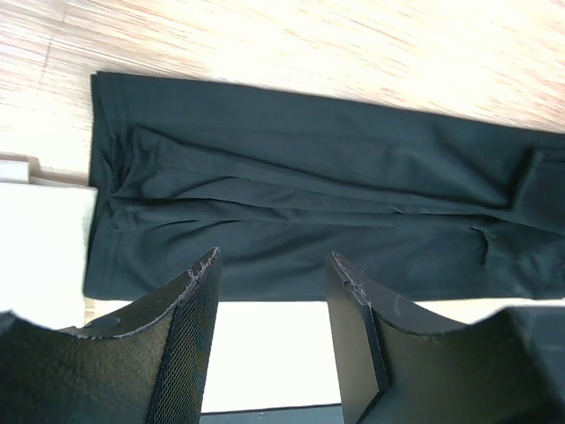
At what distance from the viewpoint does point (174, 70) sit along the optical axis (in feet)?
0.810

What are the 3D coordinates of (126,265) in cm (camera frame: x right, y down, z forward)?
(-12.8, 4.2, 28.2)

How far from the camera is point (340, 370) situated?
0.387 feet

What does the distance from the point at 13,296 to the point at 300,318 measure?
25.1 centimetres

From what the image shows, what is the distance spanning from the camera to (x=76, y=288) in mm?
264

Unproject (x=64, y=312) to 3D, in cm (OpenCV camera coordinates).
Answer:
(-17.1, 7.7, 26.7)

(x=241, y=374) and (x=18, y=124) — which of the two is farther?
(x=241, y=374)

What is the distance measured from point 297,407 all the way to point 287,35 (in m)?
0.404

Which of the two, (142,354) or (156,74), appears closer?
(142,354)

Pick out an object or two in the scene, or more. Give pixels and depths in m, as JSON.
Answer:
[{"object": "black shirt", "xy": [308, 203], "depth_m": 0.314}]

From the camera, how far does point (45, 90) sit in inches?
8.97

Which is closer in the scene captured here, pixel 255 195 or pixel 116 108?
pixel 116 108

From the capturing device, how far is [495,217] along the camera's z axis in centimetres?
39.2

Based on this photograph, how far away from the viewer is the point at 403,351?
60 millimetres

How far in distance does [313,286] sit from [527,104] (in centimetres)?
28.9

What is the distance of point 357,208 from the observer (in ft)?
1.090

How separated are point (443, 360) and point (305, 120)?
0.258m

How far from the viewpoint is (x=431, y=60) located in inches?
11.95
